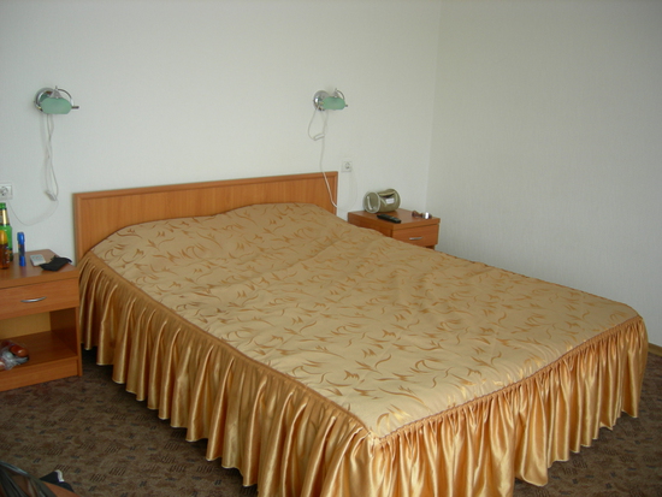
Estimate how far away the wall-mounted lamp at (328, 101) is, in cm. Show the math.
Endpoints: (313, 102), (345, 99)
Actual span ≈ 19.8 cm
Span in pixels = √((345 − 313)² + (102 − 99)²) = 32 px
Focal length ≈ 690 px
Distance = focal length × actual span ÷ span in pixels = 690 × 19.8 ÷ 32 = 426.9 cm
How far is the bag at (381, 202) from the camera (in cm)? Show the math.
Endpoints: (363, 204), (400, 198)
Actual span ≈ 24.7 cm
Span in pixels = √((400 − 363)² + (204 − 198)²) = 37 px
Distance = focal length × actual span ÷ span in pixels = 690 × 24.7 ÷ 37 = 460.6 cm
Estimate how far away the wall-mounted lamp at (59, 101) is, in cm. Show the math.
Endpoints: (36, 107), (78, 105)
Actual span ≈ 19.9 cm
Span in pixels = √((78 − 36)² + (107 − 105)²) = 42 px
Distance = focal length × actual span ÷ span in pixels = 690 × 19.9 ÷ 42 = 326.9 cm
